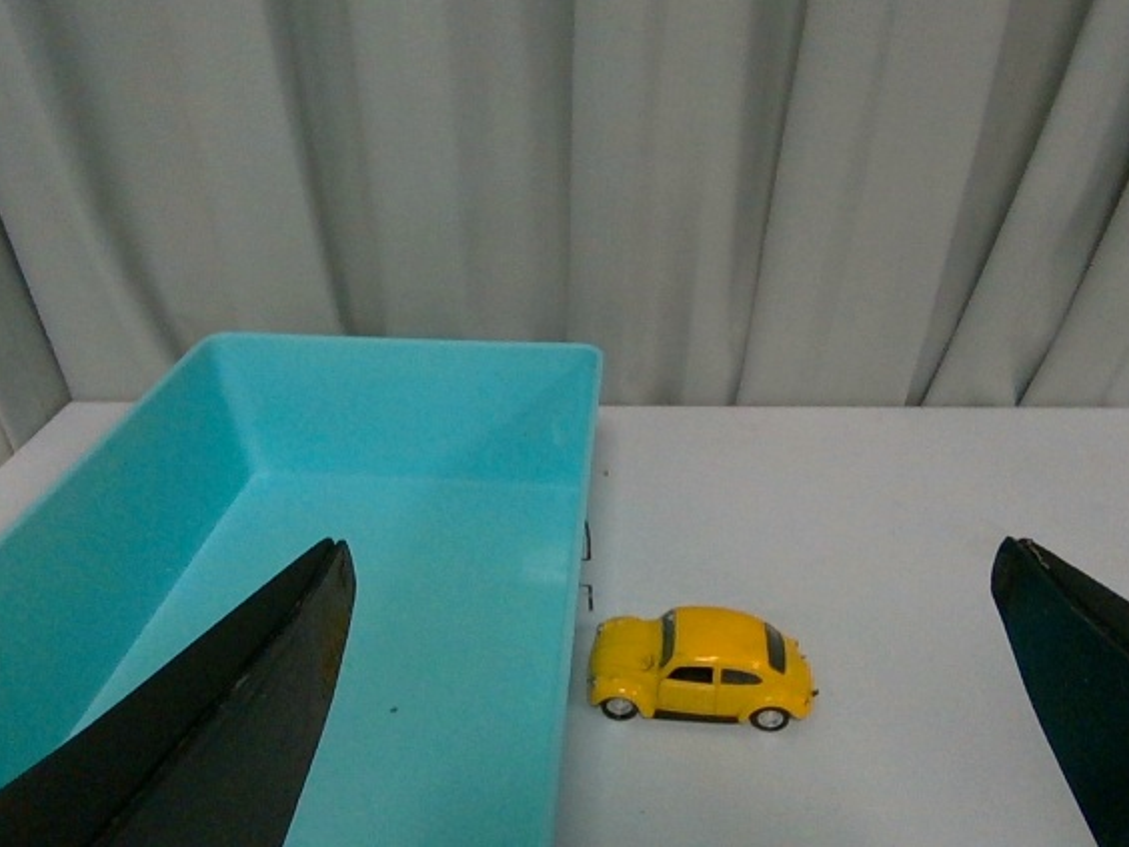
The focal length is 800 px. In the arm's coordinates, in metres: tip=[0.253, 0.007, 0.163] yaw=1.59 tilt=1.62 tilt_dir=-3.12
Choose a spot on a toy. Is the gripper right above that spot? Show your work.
Toy: pixel (703, 665)
Going straight down, the gripper lands: below the picture
Error right in the picture ≈ 0.048 m
Error up in the picture ≈ 0.179 m
Picture right, in the arm's axes = (cos(yaw), sin(yaw)) = (cos(1.59), sin(1.59)) = (-0.019, 1.000)
Picture up, in the arm's axes = (-sin(yaw), cos(yaw)) = (-1.000, -0.019)
Move = error right × picture right + error up × picture up = 0.048 × (-0.019, 1.000) + 0.179 × (-1.000, -0.019) = (-0.180, 0.045) m
New position = tip + move = (0.253, 0.007) + (-0.180, 0.045) = (0.073, 0.052) m
Distance to move = √((-0.180)² + 0.045²) = 0.186 m
Lined up (within 0.02 m)? 0.186 ≥ 0.02, so no
